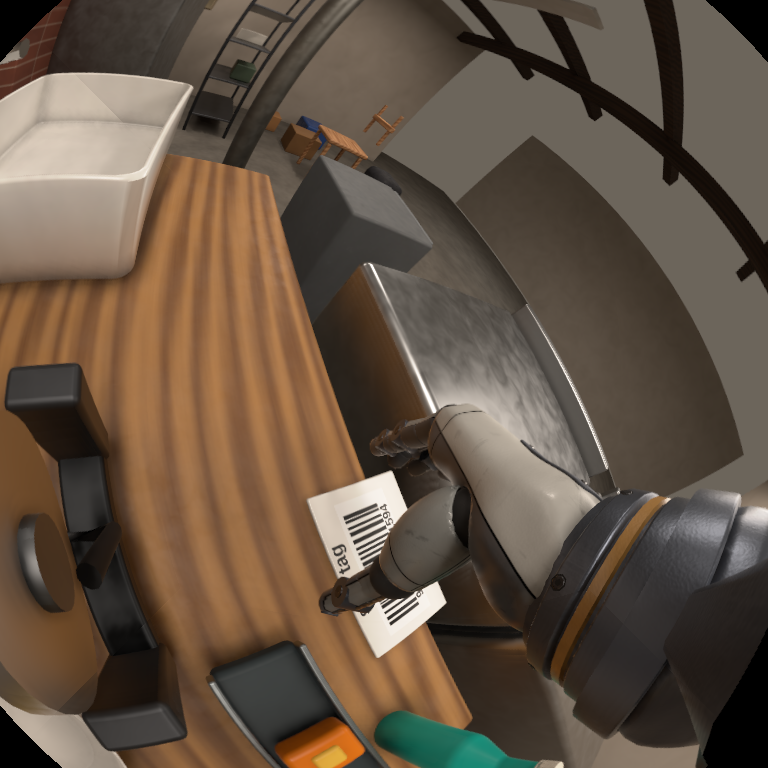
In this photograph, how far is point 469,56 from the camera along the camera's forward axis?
2646 millimetres

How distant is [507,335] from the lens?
2.711 ft

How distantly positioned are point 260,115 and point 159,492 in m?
1.420

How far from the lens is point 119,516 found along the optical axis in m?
0.182

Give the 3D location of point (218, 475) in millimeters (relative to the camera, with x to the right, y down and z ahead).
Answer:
(-170, 94, 269)

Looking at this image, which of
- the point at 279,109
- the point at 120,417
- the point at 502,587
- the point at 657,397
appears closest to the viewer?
the point at 502,587

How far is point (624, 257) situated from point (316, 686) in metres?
7.317

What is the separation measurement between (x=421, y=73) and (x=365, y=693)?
233.76 inches

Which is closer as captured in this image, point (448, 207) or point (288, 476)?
point (288, 476)

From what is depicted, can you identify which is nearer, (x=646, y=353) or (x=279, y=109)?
(x=279, y=109)

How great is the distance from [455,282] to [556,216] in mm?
4570

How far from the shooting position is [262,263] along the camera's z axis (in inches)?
17.71

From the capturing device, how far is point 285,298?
447 mm

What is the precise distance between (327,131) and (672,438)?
296.39 inches

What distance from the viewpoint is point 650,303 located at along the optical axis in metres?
4.260

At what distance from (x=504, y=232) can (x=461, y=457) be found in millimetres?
7984

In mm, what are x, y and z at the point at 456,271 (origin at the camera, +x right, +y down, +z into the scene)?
(958, -1487, 3724)

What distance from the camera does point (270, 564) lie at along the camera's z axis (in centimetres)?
25.5

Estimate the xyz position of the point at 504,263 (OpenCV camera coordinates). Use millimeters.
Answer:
(2948, -2948, 6582)

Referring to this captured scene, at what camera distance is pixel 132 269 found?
287 millimetres

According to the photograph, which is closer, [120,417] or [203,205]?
[120,417]

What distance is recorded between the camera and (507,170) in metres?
6.081

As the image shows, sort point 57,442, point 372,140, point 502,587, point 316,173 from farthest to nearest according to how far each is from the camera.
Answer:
point 372,140 > point 316,173 > point 57,442 > point 502,587
